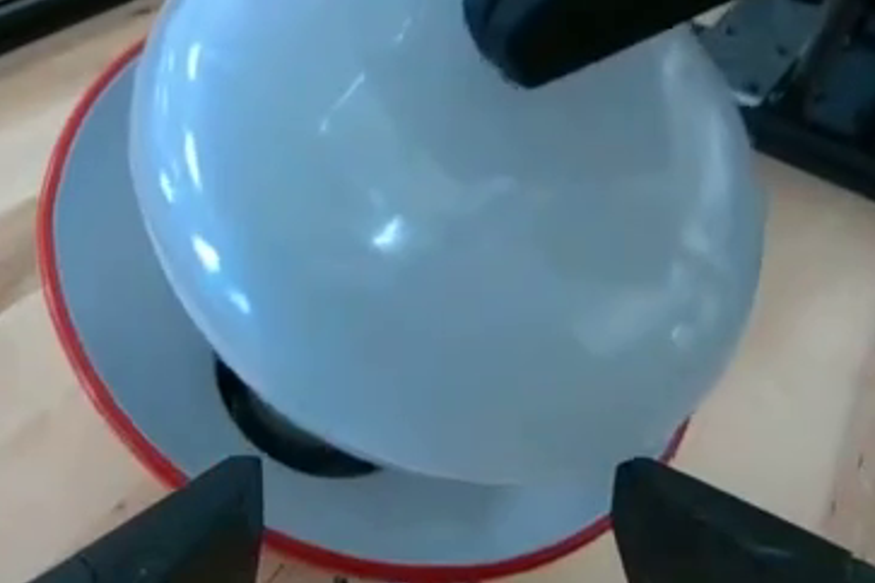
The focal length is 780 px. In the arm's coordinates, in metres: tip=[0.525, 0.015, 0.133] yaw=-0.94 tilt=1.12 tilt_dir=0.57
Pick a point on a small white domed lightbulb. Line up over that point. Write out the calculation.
Small white domed lightbulb: at (435, 227)
Spot straight below the gripper: (443, 489)
Offset right in the image ≈ -0.007 m
Offset up in the image ≈ 0.015 m
Image right, in the arm's axes = (cos(yaw), sin(yaw)) = (cos(-0.94), sin(-0.94)) = (0.590, -0.808)
Image up, in the arm's axes = (-sin(yaw), cos(yaw)) = (0.808, 0.590)
Move = offset right × image right + offset up × image up = -0.007 × (0.590, -0.808) + 0.015 × (0.808, 0.590) = (0.008, 0.015) m
Target = tip + move = (0.525, 0.015) + (0.008, 0.015) = (0.533, 0.030) m
Distance to move = √(0.008² + 0.015²) = 0.017 m
Lined up before moving (within 0.02 m)? 0.017 < 0.02, so yes
